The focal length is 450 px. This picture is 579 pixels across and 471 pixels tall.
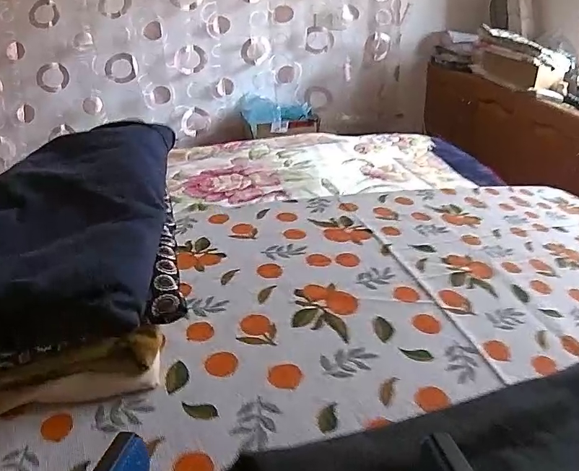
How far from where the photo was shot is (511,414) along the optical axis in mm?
206

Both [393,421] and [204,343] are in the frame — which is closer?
[393,421]

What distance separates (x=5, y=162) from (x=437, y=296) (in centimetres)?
203.7

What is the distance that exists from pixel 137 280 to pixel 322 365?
0.368 feet

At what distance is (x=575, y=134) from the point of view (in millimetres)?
1406

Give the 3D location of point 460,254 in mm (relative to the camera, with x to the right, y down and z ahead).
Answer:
(145, 12, 363)

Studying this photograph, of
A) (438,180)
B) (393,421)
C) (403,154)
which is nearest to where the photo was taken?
(393,421)

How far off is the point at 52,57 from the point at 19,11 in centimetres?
27.9

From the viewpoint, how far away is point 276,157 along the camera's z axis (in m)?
1.362

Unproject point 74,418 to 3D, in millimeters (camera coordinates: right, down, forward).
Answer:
(-114, 91, 202)

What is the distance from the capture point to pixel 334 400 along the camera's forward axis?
22.2 centimetres

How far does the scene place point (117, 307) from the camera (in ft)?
0.646

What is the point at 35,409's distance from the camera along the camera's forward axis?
204mm

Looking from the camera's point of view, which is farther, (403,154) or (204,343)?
(403,154)

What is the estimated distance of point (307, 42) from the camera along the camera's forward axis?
1.976m

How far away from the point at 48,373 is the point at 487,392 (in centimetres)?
24.0

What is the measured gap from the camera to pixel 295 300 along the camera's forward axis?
0.299 metres

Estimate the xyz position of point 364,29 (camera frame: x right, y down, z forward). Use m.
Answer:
(0.358, -1.020, 2.005)

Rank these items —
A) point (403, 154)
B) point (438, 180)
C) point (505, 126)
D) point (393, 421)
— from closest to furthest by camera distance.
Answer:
1. point (393, 421)
2. point (438, 180)
3. point (403, 154)
4. point (505, 126)

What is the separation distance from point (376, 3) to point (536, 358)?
6.929ft

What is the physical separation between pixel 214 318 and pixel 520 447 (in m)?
0.198

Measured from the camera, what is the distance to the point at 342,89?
6.935ft

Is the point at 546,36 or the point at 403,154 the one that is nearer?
the point at 403,154
